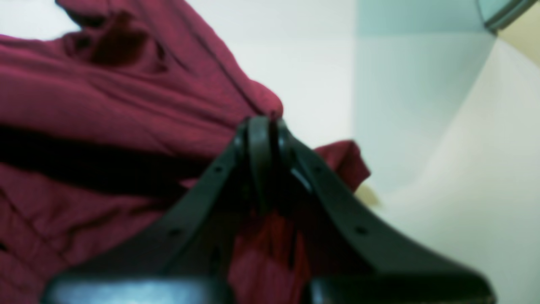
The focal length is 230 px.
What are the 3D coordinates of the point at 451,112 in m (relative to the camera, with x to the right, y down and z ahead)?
(0.183, -0.040, 0.233)

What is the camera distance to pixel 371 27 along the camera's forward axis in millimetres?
250

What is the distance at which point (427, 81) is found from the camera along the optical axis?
9.47 inches

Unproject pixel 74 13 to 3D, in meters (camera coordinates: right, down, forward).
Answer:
(-0.160, -0.113, 0.185)

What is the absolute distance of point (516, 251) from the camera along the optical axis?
0.200 m

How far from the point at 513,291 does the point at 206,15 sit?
36.2 cm

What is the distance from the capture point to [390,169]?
202 millimetres

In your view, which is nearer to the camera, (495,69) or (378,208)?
(378,208)

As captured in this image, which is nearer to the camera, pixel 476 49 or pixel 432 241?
pixel 432 241

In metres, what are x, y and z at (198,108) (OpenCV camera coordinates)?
(-0.051, -0.031, 0.165)

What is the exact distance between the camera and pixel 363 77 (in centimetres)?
22.7

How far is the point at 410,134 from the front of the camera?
216mm

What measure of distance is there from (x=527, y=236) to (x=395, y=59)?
8.11 inches

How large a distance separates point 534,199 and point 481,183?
2.46 inches

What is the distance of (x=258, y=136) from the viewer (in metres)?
0.095

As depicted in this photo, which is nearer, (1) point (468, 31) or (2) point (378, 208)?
(2) point (378, 208)

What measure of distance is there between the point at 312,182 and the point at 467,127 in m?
0.242

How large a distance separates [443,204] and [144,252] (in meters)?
0.234

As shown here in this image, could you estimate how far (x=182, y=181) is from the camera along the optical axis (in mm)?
156

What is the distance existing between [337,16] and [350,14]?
17 millimetres

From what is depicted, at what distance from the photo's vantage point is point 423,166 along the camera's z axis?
0.208m
